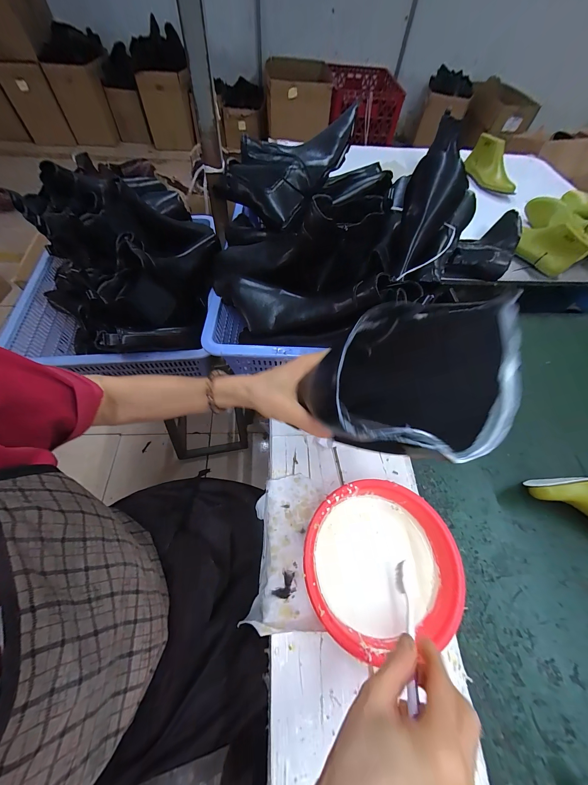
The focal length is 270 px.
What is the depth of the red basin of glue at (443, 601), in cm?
37.1
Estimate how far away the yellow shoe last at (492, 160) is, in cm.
95.5
